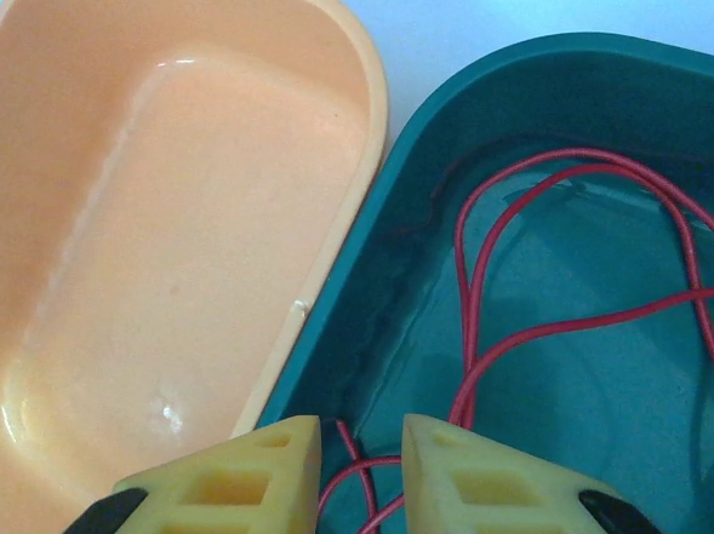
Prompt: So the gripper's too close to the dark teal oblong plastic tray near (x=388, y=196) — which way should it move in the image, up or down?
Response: Down.

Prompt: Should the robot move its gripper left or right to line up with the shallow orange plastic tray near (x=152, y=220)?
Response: Left.

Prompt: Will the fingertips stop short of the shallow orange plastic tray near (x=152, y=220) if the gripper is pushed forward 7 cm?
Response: Yes.

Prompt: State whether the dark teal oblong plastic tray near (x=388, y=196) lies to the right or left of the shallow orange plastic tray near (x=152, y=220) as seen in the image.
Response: Right.

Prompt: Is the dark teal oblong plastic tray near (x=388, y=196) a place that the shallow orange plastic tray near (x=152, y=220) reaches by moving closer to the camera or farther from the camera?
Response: Closer.

